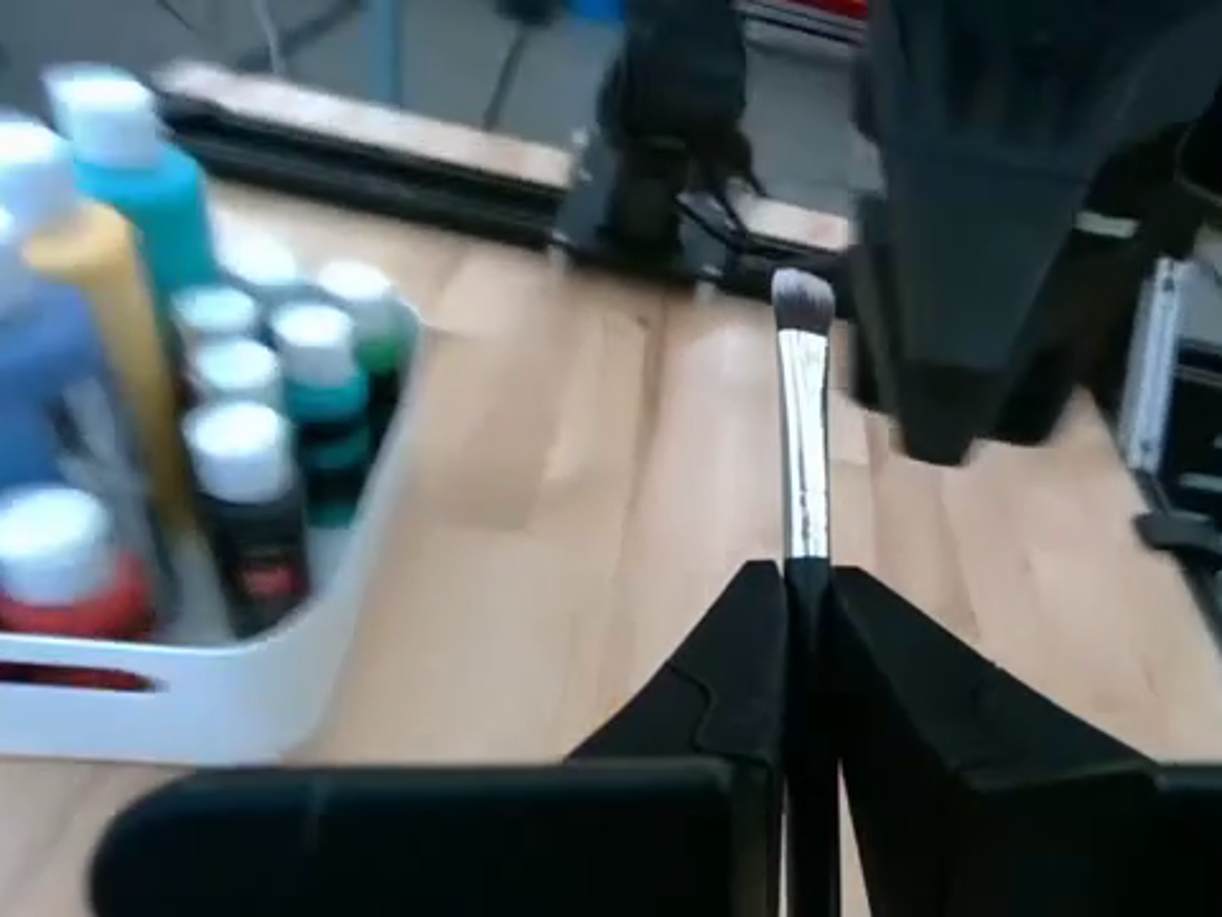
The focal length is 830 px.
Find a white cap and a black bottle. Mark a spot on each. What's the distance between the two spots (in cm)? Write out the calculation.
White cap: at (44, 531), depth ≈ 22.6 cm
Black bottle: at (235, 431), depth ≈ 26.7 cm
Gap in the image plane ≈ 4.1 cm
Depth gap = 26.7 - 22.6 = 4.1 cm
Distance = sqrt(gap in the image plane^2 + depth gap^2) = sqrt(4.1^2 + 4.1^2) = 5.8 cm
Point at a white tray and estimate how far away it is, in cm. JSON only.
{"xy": [235, 704], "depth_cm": 25.7}
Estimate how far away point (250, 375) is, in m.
0.286
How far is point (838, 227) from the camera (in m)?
0.744
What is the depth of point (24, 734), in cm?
26.2
